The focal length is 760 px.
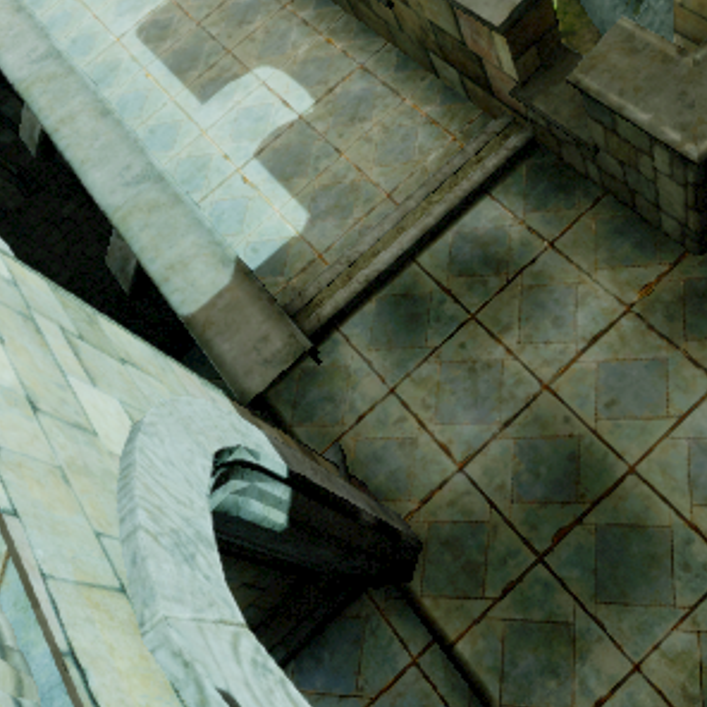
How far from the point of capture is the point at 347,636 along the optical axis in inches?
249

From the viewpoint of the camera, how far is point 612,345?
249 inches

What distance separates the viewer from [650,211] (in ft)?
21.0

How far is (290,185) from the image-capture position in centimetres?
888

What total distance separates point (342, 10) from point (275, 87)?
1.39 metres

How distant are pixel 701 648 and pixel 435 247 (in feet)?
13.6

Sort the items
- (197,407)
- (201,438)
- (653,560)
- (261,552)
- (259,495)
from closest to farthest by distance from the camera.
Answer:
1. (201,438)
2. (197,407)
3. (259,495)
4. (261,552)
5. (653,560)

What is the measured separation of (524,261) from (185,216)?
12.3ft

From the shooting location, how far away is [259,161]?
9.23 metres

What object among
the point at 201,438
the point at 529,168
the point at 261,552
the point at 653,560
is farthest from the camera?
the point at 529,168

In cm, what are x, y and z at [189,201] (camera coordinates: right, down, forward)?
(-172, -168, 852)

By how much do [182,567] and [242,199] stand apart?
7.25 metres

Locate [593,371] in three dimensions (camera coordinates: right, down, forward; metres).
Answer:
(2.06, 0.14, 6.31)

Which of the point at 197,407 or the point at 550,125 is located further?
the point at 550,125

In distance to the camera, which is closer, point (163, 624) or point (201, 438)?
point (163, 624)

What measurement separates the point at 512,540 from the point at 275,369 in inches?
103

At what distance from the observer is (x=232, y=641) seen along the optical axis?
7.08 ft

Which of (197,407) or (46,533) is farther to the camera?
(197,407)

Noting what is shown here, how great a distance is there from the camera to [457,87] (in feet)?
27.3

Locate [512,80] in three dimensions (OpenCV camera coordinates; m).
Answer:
(1.51, -2.58, 6.87)

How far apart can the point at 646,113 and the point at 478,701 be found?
4.50 m

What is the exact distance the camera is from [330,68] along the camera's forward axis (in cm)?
936

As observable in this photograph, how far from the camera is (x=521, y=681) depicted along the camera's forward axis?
5664 millimetres
